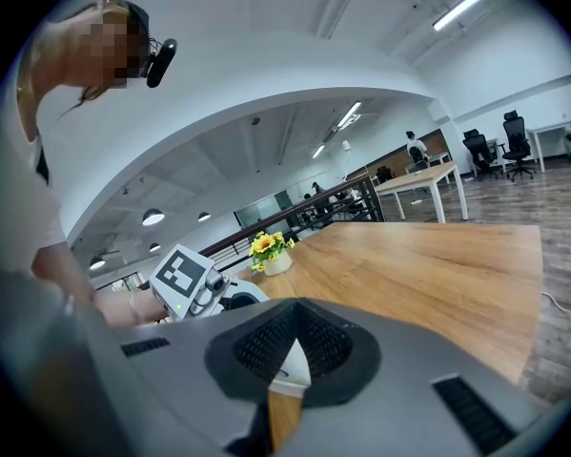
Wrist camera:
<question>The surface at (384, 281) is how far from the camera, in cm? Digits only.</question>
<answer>26.0</answer>
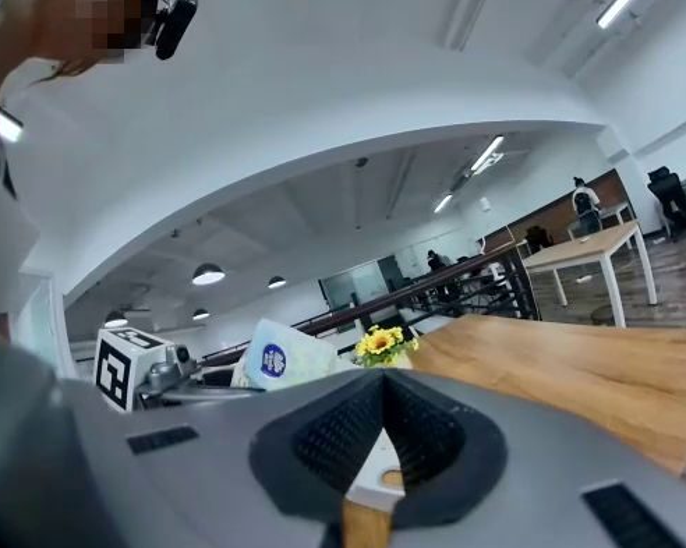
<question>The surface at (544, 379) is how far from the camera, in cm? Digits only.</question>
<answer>27.7</answer>
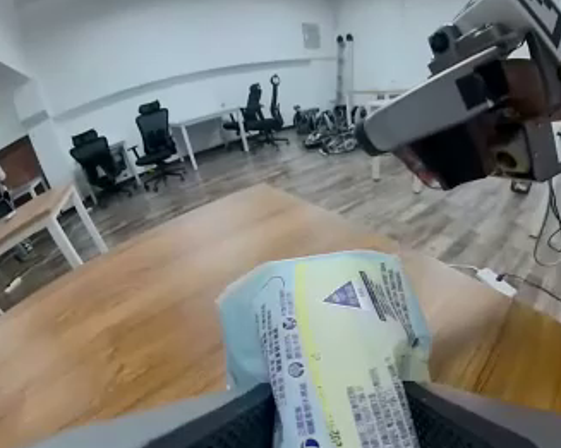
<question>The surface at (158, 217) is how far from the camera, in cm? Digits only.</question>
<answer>284.3</answer>
